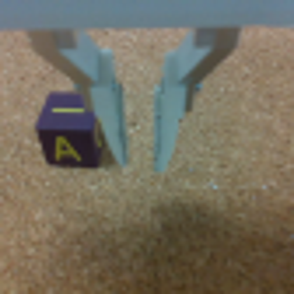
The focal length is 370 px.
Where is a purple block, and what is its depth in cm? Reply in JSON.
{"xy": [68, 134], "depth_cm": 22.5}
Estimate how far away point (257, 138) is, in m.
0.267
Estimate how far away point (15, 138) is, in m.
0.266
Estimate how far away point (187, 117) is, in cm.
28.2
